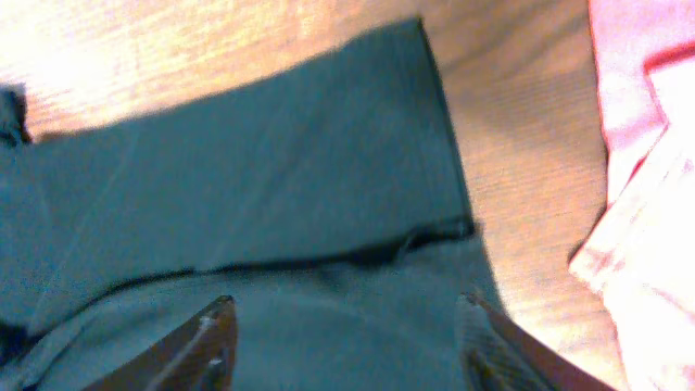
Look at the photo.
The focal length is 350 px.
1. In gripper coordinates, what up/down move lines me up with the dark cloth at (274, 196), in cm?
Shift 3.6 cm down.
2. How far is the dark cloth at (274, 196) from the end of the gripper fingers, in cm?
The dark cloth at (274, 196) is 17.2 cm away.
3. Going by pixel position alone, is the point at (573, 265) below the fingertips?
No.
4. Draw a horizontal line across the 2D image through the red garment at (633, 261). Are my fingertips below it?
Yes.
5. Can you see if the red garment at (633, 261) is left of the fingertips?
no
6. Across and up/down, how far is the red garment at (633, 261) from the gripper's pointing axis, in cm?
It's 15.8 cm right and 4.2 cm down.
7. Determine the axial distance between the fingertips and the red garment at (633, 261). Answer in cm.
8.8 cm more.
